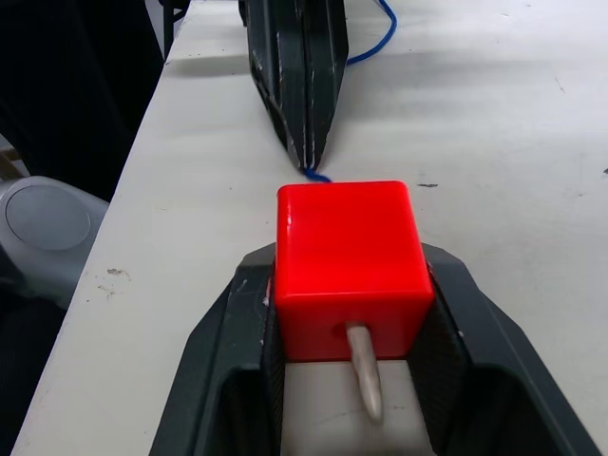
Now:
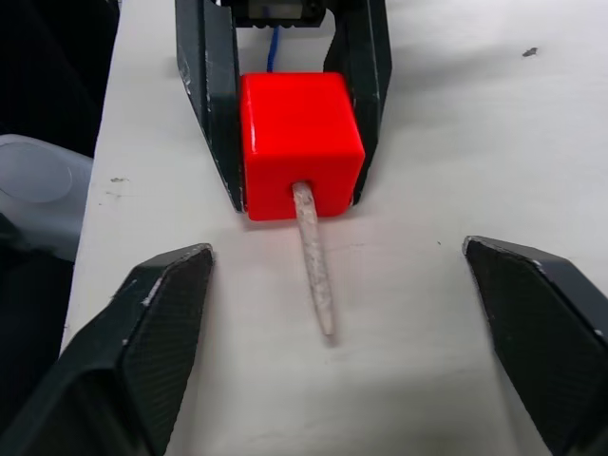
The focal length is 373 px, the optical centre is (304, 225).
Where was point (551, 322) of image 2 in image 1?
on the gripper
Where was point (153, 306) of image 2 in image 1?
on the gripper
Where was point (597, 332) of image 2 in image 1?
on the gripper
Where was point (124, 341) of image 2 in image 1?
on the gripper
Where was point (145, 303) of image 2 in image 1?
on the gripper
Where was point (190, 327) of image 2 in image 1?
on the gripper
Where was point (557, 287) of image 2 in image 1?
on the gripper
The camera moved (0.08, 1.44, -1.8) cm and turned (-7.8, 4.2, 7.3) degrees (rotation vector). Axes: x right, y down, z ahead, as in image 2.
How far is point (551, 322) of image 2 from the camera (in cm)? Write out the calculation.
Same point in image 1: it moves with the camera, so can't triangulate
Depth by eye ≈ 6.7 cm
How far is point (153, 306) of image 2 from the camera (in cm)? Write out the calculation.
Same point in image 1: it moves with the camera, so can't triangulate
Depth by eye ≈ 6.5 cm
